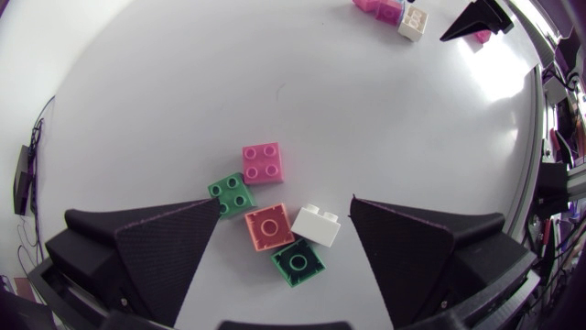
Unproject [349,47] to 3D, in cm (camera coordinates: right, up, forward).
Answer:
(7.7, 11.9, 21.4)

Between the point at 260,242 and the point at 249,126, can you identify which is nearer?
the point at 260,242

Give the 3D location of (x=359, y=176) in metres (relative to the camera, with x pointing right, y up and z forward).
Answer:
(0.068, -0.024, 0.175)

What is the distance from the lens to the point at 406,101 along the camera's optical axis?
189 millimetres

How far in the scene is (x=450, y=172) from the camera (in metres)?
0.163

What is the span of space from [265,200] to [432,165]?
168 millimetres

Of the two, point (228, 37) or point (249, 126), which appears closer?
point (249, 126)

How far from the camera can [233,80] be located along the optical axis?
0.217 meters

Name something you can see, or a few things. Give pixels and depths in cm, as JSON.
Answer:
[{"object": "dark green brick", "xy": [297, 262], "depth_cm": 14.4}, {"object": "light green brick", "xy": [232, 194], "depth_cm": 16.2}, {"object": "single-stud brick", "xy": [268, 227], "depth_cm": 15.4}, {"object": "small white brick", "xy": [317, 225], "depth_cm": 13.9}]

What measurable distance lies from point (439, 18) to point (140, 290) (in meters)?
0.442

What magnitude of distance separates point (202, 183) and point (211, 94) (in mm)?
97

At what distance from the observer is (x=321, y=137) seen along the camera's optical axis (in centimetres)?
18.8

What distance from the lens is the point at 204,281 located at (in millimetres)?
162

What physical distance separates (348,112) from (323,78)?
0.045m

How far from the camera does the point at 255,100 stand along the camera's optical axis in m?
0.207

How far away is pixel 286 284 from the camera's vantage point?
0.156 m

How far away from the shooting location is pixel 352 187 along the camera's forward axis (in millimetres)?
173
